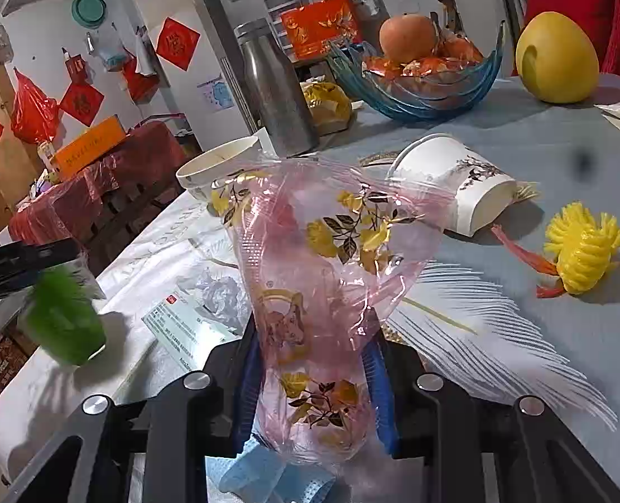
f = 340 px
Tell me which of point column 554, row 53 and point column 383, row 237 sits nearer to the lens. Point column 383, row 237
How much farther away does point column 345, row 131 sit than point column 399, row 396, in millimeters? 400 millimeters
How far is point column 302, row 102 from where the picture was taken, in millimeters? 450 millimeters
